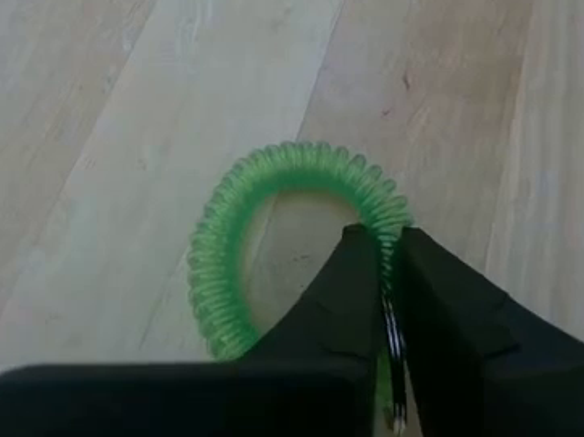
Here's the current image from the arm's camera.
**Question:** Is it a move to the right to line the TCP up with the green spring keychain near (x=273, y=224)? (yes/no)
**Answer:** no

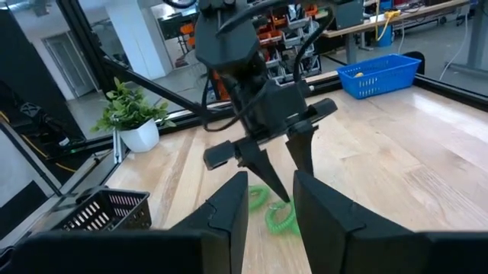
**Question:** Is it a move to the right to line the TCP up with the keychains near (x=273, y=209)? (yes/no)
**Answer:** yes

